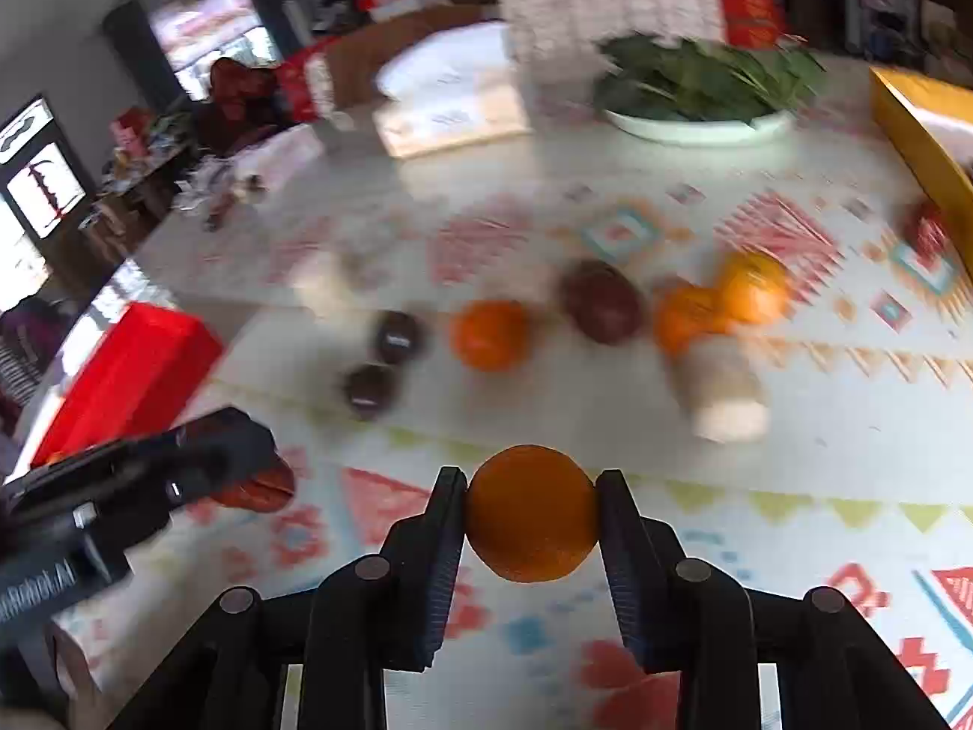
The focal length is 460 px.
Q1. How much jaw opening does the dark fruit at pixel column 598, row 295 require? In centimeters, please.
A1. About 2.9 cm

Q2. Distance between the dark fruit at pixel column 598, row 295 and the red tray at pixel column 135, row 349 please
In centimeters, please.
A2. About 47.3 cm

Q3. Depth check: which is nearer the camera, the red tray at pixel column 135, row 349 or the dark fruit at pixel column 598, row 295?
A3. The dark fruit

